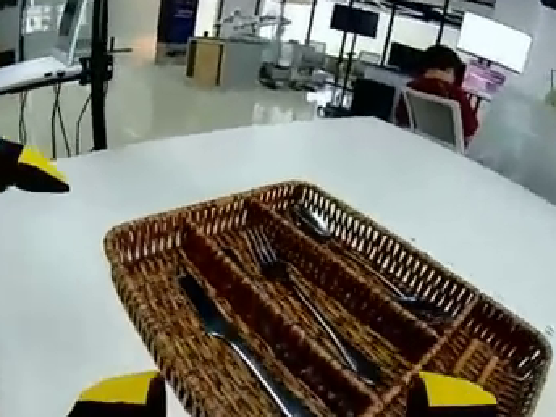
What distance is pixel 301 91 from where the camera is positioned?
5.053m

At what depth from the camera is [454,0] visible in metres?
3.849

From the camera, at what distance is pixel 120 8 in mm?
4709

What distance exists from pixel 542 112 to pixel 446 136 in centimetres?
89.2

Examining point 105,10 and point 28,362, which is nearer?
point 28,362

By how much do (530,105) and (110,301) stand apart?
3.891 ft

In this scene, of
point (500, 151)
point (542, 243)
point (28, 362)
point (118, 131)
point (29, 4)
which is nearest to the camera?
point (28, 362)

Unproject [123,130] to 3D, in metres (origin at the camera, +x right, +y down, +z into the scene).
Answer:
(-1.446, -0.748, 2.920)

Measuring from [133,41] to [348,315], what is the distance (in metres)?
6.294

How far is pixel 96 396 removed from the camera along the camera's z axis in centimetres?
8.0

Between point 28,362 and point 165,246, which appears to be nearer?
point 28,362

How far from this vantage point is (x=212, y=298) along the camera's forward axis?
0.969ft

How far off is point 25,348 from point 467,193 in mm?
756

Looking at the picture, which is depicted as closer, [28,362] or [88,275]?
[28,362]

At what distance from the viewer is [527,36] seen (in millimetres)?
2025

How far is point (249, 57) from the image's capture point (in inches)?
186.47

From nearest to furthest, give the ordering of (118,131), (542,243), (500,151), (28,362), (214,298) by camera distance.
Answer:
(28,362) → (214,298) → (542,243) → (500,151) → (118,131)

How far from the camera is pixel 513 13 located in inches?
126.17

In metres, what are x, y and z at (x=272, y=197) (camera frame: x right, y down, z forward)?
(-0.007, -0.013, 0.407)

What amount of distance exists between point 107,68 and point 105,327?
0.655 meters

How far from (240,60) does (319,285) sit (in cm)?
492.5

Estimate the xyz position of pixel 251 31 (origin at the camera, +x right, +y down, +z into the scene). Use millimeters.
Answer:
(-451, -2982, 5184)

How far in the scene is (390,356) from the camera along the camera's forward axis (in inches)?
10.12
